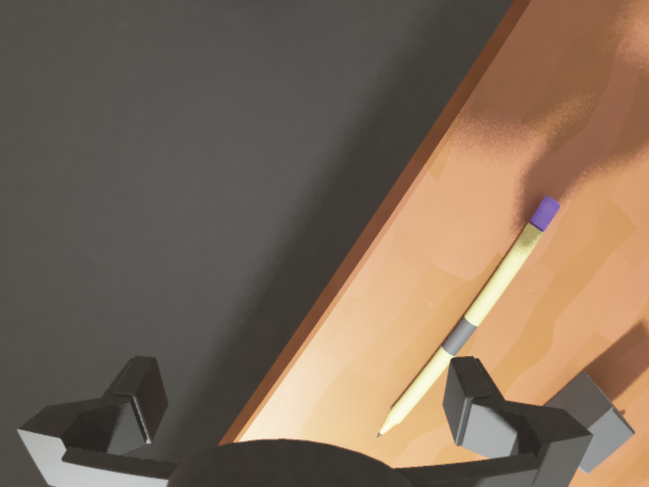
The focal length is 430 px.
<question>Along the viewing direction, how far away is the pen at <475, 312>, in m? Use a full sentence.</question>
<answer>The pen at <475, 312> appears at a camera distance of 0.182 m.</answer>
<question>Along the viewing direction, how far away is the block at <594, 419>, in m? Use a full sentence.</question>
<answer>The block at <594, 419> appears at a camera distance of 0.174 m.</answer>
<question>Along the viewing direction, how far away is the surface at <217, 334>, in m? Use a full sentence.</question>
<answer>The surface at <217, 334> appears at a camera distance of 1.195 m.</answer>
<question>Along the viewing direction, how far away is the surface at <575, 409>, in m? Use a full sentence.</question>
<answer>The surface at <575, 409> appears at a camera distance of 0.189 m.</answer>
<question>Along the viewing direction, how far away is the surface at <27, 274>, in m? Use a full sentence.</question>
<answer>The surface at <27, 274> appears at a camera distance of 1.144 m.</answer>
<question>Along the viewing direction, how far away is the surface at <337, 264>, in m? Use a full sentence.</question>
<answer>The surface at <337, 264> appears at a camera distance of 1.122 m.</answer>
